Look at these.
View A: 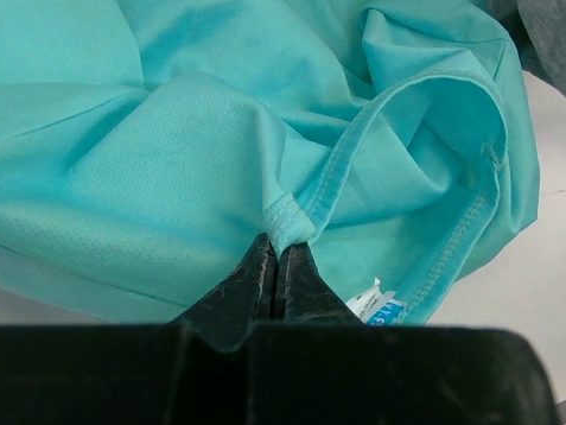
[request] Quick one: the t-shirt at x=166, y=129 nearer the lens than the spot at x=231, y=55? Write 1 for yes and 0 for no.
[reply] 1
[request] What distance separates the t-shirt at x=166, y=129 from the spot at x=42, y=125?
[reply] Approx. 4.5 cm.
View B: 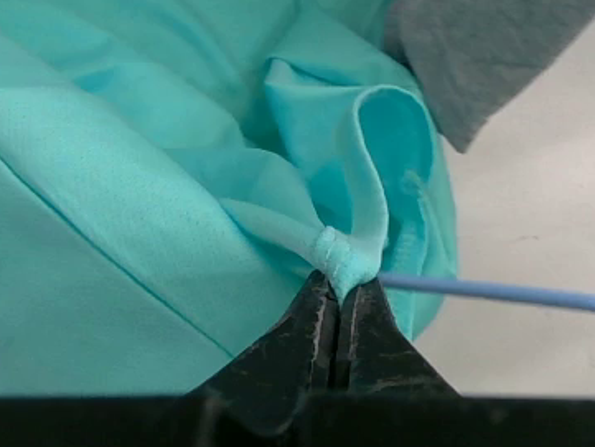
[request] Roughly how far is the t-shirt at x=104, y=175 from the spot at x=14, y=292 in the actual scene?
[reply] Approx. 4.6 cm.
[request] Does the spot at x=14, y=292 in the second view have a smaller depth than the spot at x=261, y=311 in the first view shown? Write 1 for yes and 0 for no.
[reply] 0
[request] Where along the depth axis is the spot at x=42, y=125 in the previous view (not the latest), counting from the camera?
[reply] Approx. 17.0 cm.
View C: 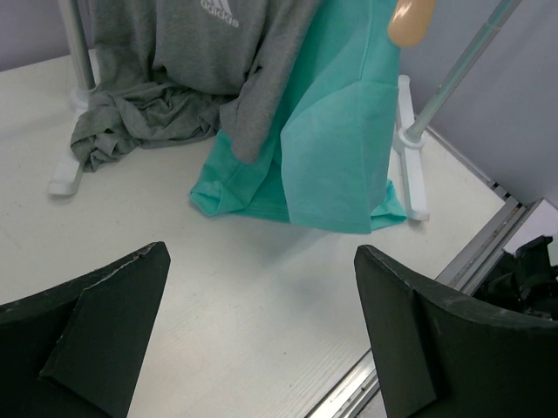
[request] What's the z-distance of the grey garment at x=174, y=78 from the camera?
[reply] Approx. 55.1 cm.
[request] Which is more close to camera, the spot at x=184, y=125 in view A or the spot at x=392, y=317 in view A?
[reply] The spot at x=184, y=125 in view A.
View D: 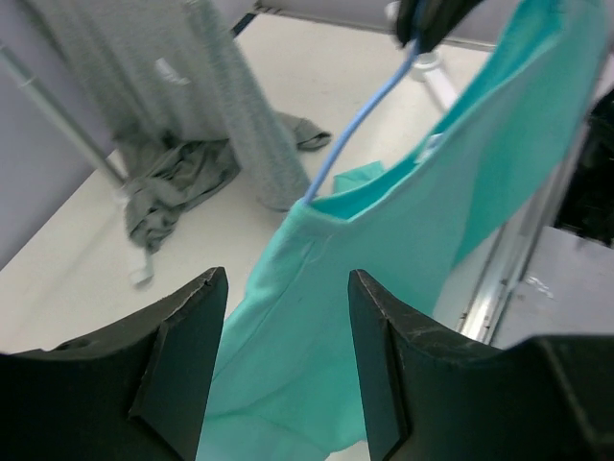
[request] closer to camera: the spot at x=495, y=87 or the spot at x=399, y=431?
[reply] The spot at x=399, y=431.
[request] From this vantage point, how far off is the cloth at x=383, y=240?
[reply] Approx. 22.1 cm.
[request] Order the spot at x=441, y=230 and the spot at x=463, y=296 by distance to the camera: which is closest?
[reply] The spot at x=441, y=230.
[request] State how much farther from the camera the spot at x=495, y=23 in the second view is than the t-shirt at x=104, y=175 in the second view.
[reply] Approx. 13.7 cm.
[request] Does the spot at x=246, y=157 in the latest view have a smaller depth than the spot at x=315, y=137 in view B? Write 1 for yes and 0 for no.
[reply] 0
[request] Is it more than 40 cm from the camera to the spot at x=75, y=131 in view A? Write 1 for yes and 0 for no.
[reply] 0
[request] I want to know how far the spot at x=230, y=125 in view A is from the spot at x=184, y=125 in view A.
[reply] Approx. 1.7 cm.
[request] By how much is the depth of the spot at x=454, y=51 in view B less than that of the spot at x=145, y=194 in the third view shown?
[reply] 17.9 cm.
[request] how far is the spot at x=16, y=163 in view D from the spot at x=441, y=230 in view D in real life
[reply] Approx. 69.1 cm.
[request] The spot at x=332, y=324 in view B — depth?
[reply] Approx. 11.2 cm.
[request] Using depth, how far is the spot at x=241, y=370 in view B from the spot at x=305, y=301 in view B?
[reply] Approx. 3.4 cm.
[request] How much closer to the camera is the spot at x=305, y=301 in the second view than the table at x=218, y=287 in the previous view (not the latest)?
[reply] 34.3 cm.
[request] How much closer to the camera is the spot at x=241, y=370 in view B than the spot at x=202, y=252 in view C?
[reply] 39.4 cm.
